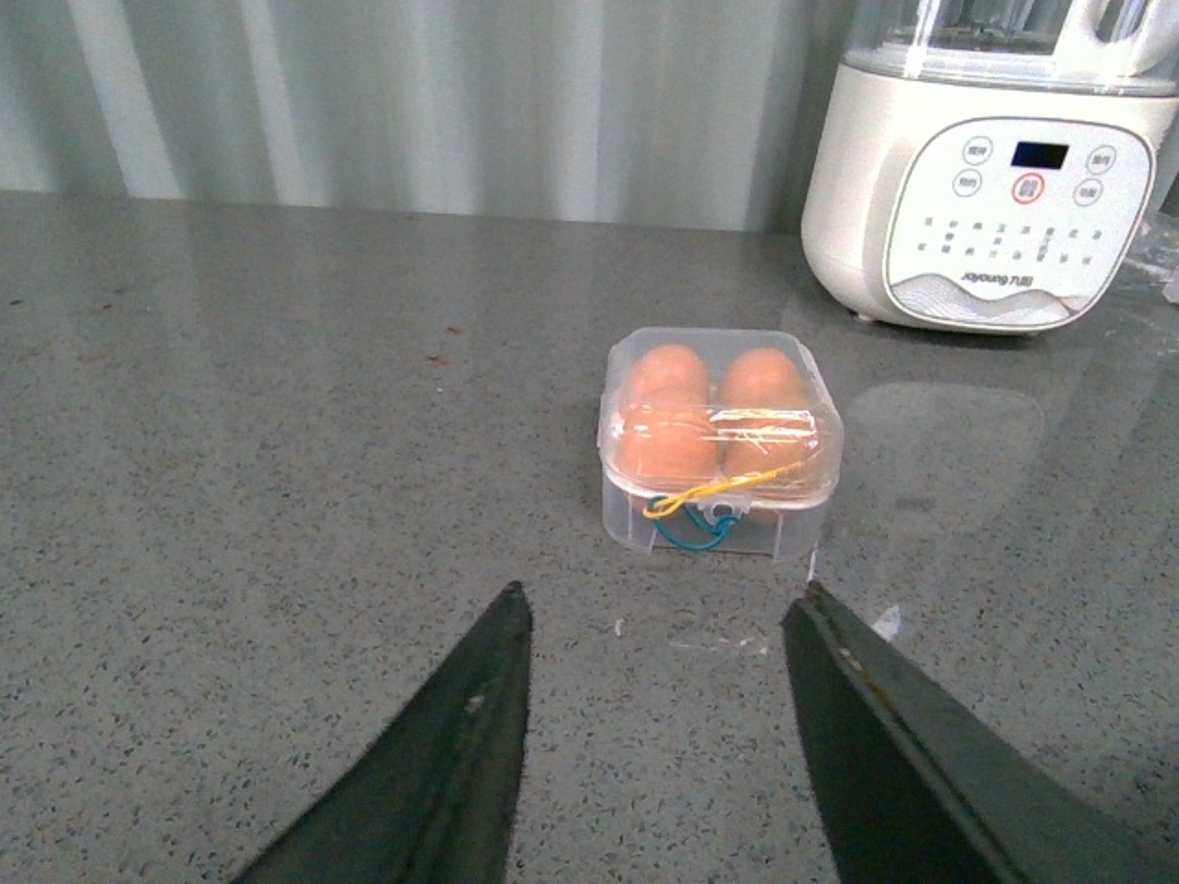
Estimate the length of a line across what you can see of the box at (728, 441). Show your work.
True size: about 10.0 cm
Opposite edges: (597, 436), (840, 447)
Size in the image = sqrt((840 - 597)^2 + (447 - 436)^2) = 243 px
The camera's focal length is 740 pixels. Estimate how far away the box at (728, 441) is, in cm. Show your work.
Depth = focal length * true size / size in the image = 740 * 10.0 / 243 = 30.5 cm
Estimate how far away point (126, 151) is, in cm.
72.9
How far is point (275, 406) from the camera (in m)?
0.407
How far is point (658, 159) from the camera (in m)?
0.715
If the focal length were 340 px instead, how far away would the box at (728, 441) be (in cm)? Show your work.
Depth = focal length * true size / size in the image = 340 * 10.0 / 243 = 14.0 cm
